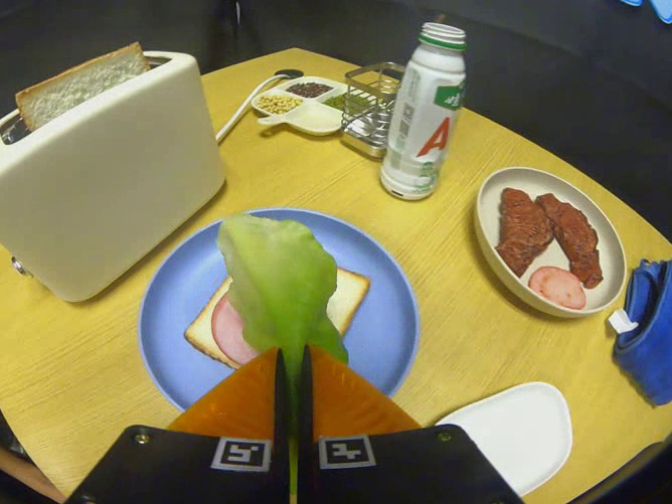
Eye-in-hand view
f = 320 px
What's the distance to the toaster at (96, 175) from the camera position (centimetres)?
18cm
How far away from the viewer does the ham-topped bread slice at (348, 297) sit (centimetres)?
24cm
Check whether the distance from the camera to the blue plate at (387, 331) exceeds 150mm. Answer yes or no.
yes
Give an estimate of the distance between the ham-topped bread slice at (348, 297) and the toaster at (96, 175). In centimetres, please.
21cm
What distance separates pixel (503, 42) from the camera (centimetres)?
39cm
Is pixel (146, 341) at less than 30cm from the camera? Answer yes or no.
yes
